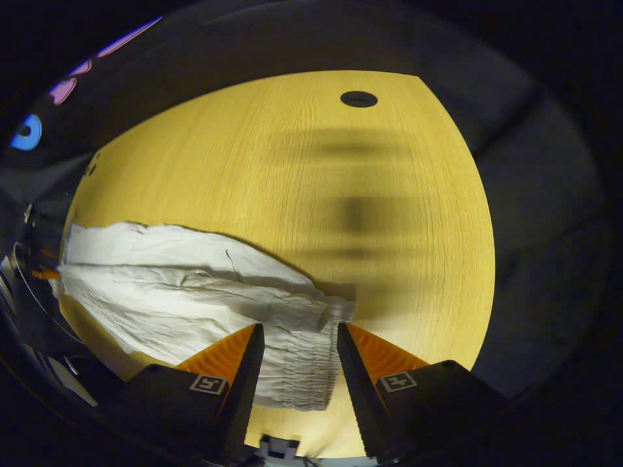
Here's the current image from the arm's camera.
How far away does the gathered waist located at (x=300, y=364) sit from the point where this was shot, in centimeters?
It's 16.8 cm away.
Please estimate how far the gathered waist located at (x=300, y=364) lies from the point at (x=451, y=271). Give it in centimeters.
Close to 18.9 cm.
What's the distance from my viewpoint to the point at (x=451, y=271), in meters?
Depth: 0.183 m.
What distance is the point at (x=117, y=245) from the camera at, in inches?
Its depth is about 10.3 in.
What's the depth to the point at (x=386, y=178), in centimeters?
Looks like 22.9 cm.
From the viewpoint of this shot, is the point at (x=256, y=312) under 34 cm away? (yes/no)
yes
